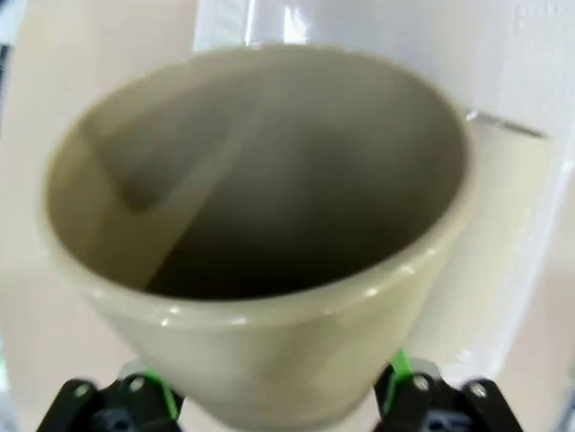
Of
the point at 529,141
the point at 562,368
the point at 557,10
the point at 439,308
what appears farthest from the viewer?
the point at 562,368

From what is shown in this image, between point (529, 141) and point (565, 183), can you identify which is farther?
point (565, 183)

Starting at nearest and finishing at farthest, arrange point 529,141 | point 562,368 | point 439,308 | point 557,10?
point 529,141 < point 439,308 < point 557,10 < point 562,368

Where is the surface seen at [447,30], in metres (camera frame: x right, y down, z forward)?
(0.129, -0.148, 0.260)

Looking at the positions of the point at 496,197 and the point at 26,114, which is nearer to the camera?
the point at 496,197

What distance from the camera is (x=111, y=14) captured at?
26.6cm

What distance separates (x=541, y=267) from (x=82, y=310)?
1.349 feet

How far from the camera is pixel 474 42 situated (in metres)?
0.260

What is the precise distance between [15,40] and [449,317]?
43.0 cm

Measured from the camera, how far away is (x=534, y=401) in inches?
11.69

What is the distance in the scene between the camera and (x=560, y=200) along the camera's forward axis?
0.894ft

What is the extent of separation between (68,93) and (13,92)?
2.80 inches

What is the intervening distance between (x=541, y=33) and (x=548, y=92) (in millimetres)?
55

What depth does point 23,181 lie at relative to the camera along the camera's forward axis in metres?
0.288

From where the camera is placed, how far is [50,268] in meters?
0.296

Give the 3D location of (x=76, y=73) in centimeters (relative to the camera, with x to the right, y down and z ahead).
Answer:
(-18.0, -12.2, 27.4)

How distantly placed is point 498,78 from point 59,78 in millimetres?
372

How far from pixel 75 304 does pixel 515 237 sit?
1.131ft

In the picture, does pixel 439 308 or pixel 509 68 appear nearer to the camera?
pixel 439 308

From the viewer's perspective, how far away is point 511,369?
0.293 m

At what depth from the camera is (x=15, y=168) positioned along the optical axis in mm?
286

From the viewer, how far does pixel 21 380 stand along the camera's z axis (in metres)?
0.317

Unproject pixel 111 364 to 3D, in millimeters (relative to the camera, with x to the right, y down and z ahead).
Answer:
(-162, 137, 305)
